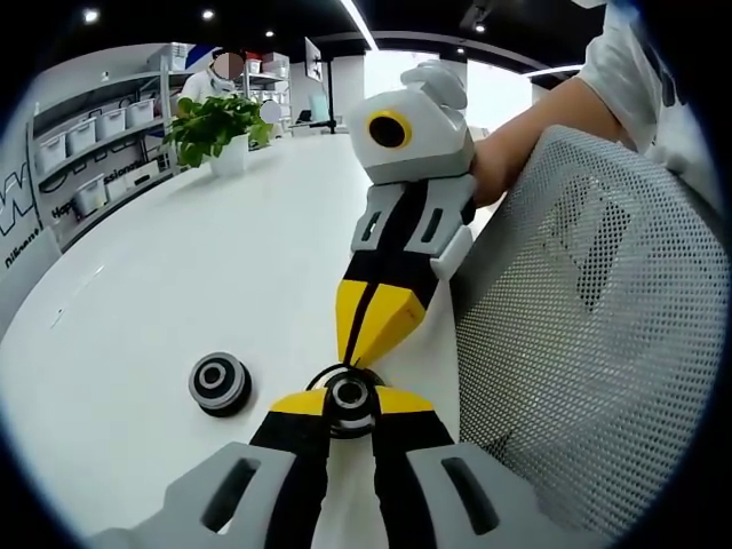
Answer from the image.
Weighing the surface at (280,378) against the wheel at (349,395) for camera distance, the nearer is the wheel at (349,395).
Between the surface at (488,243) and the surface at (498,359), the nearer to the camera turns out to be the surface at (498,359).
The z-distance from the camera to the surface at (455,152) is 12.1 cm.
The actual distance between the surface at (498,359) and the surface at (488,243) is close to 10.9 cm.
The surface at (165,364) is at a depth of 14.4 cm.
